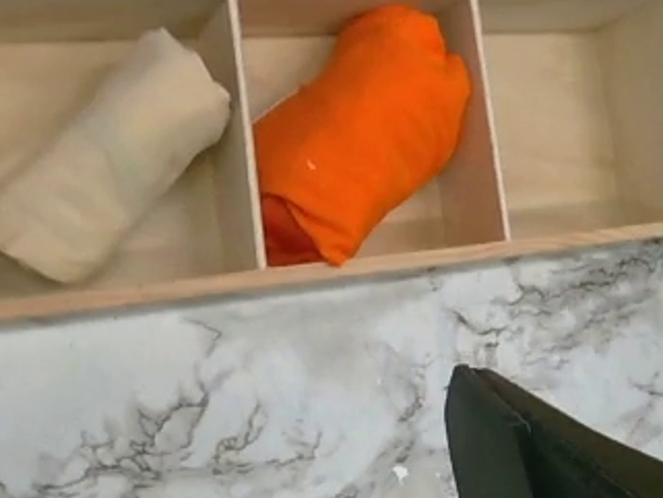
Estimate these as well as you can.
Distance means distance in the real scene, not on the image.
The direct distance between the point at x=430, y=459 and the point at x=304, y=472 works out to 64 mm.
Looking through the camera, the point at x=643, y=459 is about 102 mm away.
Given the point at x=455, y=308 and the point at x=403, y=114, the farther one from the lens is the point at x=455, y=308.
Weighing the point at x=5, y=160 against the point at x=304, y=472 for camera distance, the nearer is the point at x=5, y=160.
